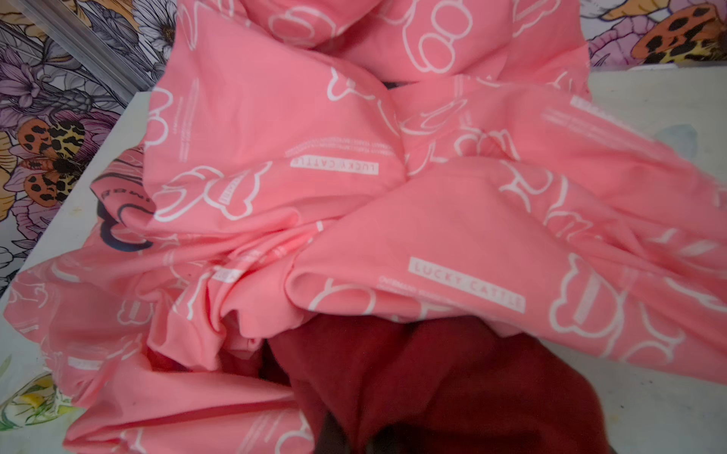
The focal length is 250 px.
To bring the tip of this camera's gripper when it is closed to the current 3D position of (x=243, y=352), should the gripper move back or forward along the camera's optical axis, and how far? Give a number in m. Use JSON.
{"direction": "forward", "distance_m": 0.042}

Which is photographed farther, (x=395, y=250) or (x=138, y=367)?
(x=138, y=367)

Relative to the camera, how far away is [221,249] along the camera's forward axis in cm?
12.5

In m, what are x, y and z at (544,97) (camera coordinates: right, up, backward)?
(0.095, 0.067, -0.128)

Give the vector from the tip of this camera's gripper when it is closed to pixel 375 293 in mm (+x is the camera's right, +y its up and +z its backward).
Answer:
(9, 30, -11)

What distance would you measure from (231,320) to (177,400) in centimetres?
4.2

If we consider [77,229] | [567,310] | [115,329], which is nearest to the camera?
[567,310]

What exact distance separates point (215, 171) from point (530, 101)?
174 millimetres

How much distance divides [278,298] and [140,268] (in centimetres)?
9.4

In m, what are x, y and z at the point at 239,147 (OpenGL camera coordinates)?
(-0.067, 0.049, -0.145)

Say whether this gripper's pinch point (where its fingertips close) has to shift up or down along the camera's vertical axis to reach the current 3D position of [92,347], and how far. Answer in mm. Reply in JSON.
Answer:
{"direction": "down", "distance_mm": 19}

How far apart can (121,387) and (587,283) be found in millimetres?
216

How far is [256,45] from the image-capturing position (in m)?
0.127

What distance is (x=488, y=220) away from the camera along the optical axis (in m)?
0.105

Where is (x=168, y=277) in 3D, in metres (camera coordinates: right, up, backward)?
(-0.109, -0.020, -0.146)

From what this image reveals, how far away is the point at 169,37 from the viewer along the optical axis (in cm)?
42.4

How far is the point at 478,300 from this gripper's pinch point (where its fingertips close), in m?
0.056

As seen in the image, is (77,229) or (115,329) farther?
(77,229)

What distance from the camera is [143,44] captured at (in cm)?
45.1

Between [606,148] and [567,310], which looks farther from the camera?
[606,148]

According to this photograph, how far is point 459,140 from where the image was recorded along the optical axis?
12.6cm

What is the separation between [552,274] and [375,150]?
9.0 centimetres

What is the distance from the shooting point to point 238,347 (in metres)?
0.133

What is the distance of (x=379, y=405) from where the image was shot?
0.076 m

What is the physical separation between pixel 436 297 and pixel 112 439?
163 mm

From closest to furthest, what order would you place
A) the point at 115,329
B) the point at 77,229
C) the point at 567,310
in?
the point at 567,310 → the point at 115,329 → the point at 77,229

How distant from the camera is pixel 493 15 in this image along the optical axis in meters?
0.155
